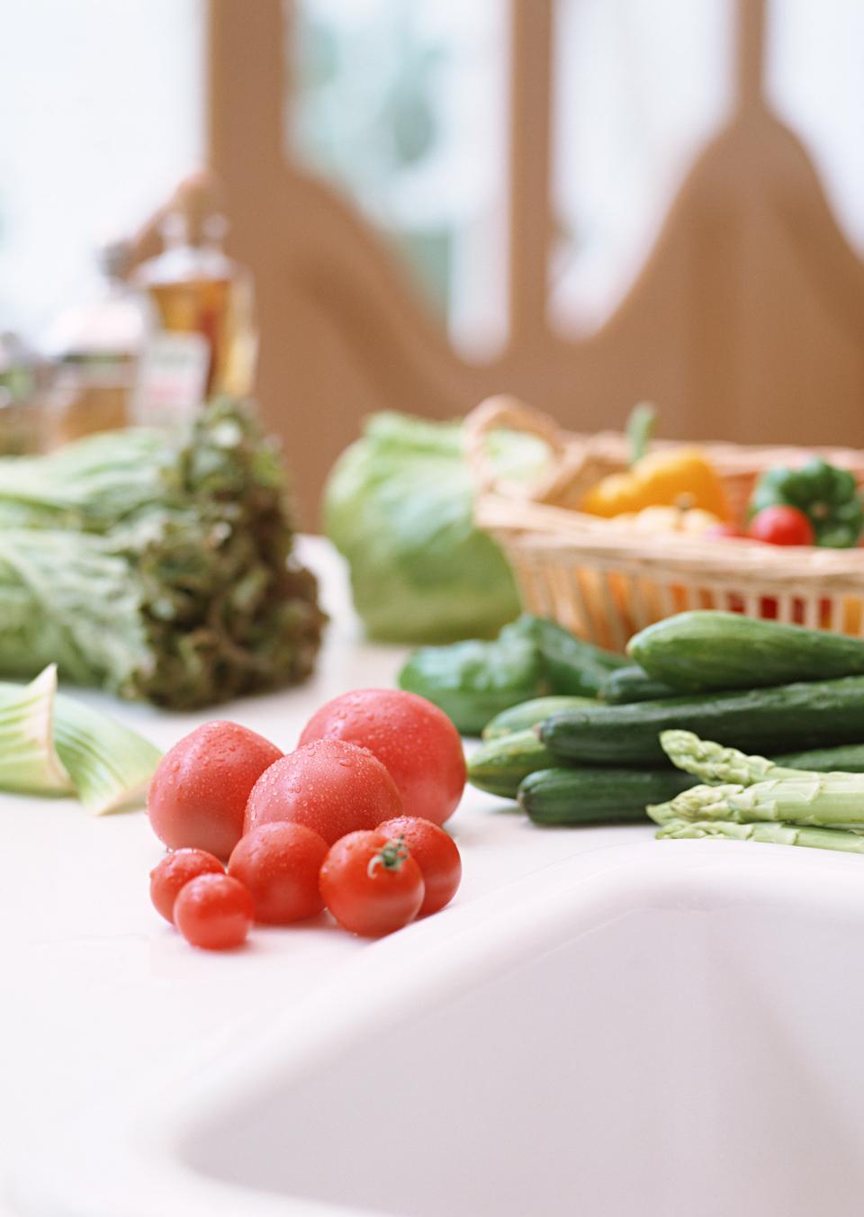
> Which one is more in the foreground, the yellow bell pepper at (661, 486) or the asparagus spear at (718, 761)? Reply in plain English.
For the yellow bell pepper at (661, 486) versus the asparagus spear at (718, 761), closer to the camera is the asparagus spear.
> Please tell me the depth of the dark green cucumber at (598, 794) as seen from the camera. Reply in plain English.
The estimated depth of the dark green cucumber at (598, 794) from the camera is 3.8 ft.
> Please work out how wide the green cabbage is. Reply in plain English.
Edge to edge, the green cabbage spans 0.5 ft.
> Determine the physical width of the dark green cucumber at (598, 794). Reply in plain English.
The dark green cucumber at (598, 794) is approximately 0.1 ft in width.
> Can I get the width of the glass bottle at (196, 313)? Reply in plain English.
The glass bottle at (196, 313) measures 0.3 ft across.
